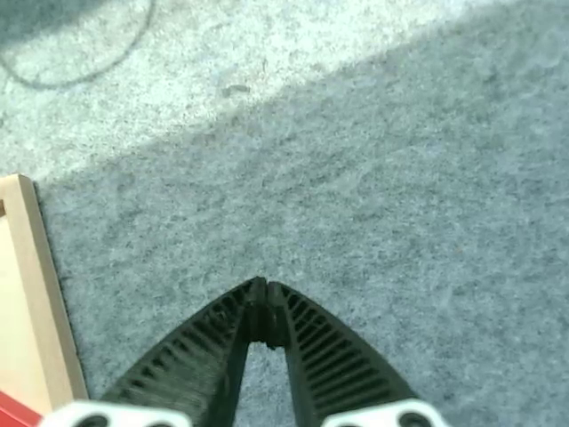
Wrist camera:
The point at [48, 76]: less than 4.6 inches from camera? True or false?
False.

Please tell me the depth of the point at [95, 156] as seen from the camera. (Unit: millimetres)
Roughly 184 millimetres.

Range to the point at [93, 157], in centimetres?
Roughly 18 centimetres.

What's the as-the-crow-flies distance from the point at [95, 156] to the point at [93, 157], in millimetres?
Roughly 1 millimetre.

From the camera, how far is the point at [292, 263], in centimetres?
Roughly 16 centimetres.

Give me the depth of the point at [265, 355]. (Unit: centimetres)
Roughly 16 centimetres.

